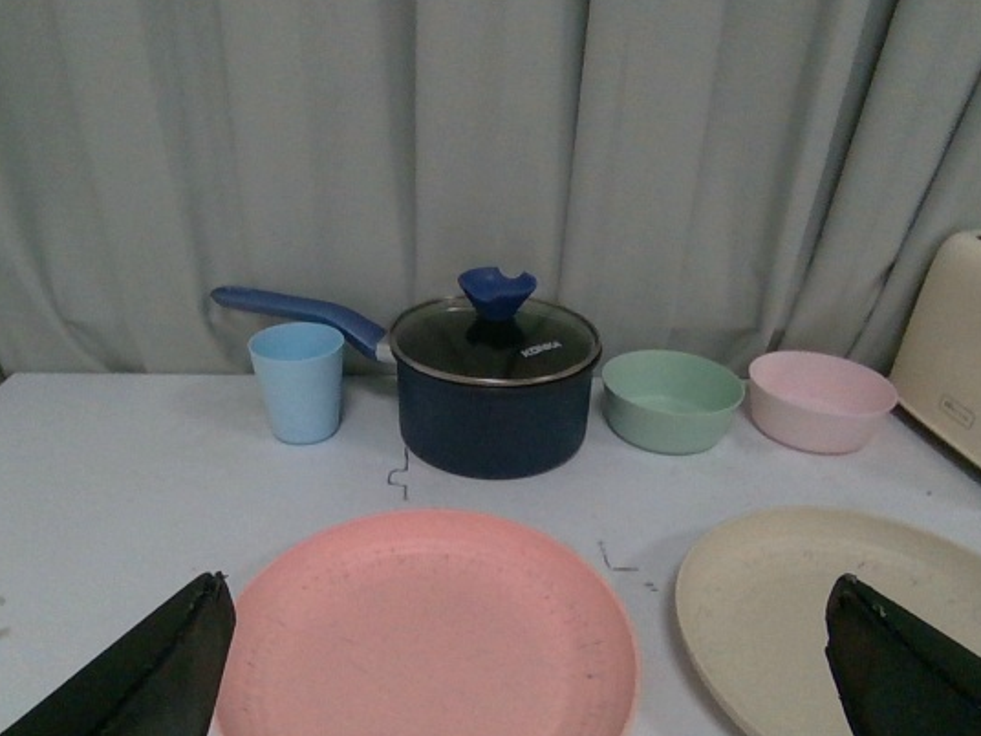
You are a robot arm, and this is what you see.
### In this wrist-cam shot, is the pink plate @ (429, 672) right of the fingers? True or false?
false

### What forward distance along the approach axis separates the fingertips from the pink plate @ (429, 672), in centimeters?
For the fingertips to be even with the pink plate @ (429, 672), the arm must advance 20.7 cm.

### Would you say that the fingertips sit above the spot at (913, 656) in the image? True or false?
True.

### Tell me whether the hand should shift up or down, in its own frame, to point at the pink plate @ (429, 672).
For pointing at the pink plate @ (429, 672), the required vertical shift in the gripper frame is down.

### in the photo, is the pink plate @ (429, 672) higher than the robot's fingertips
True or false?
False.

